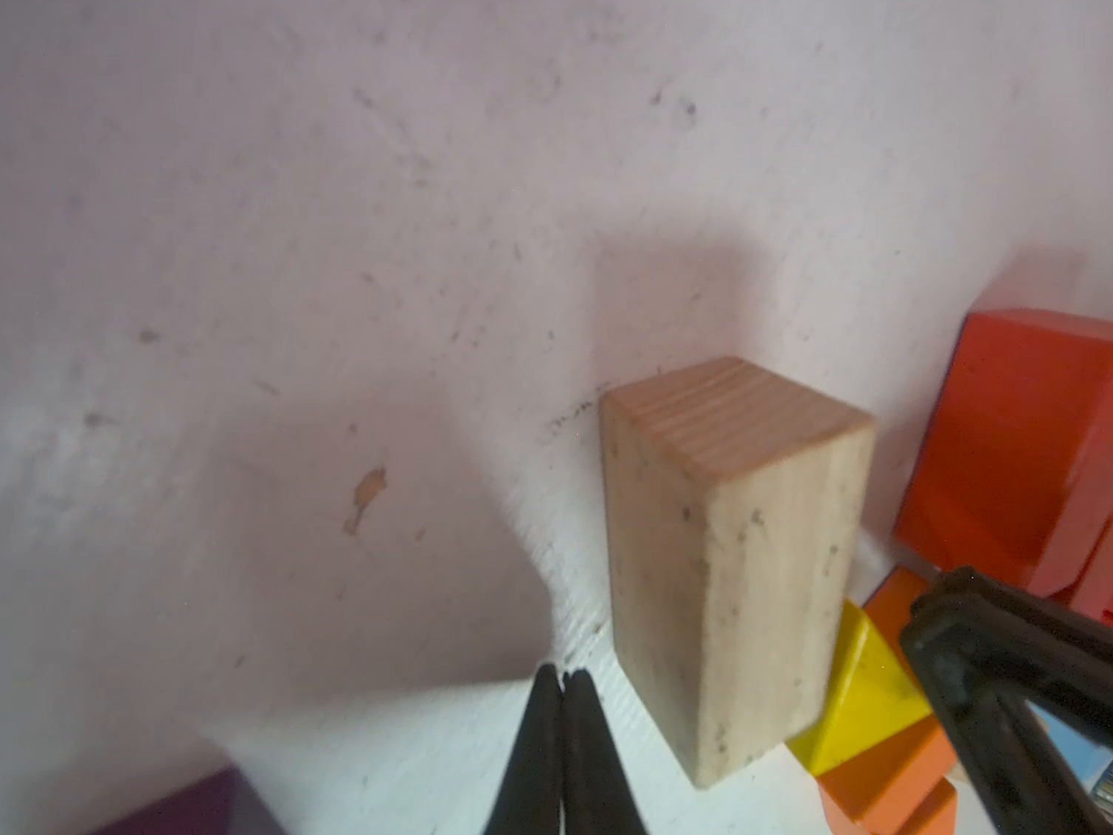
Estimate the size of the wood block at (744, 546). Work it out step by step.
True size ≈ 6.6 cm
Edge pixels: (733, 358), (757, 757)
Apparent size = √((757 − 733)² + (757 − 358)²) = 400 px
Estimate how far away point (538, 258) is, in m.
0.070
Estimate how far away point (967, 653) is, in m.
0.098
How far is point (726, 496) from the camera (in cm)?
6.2
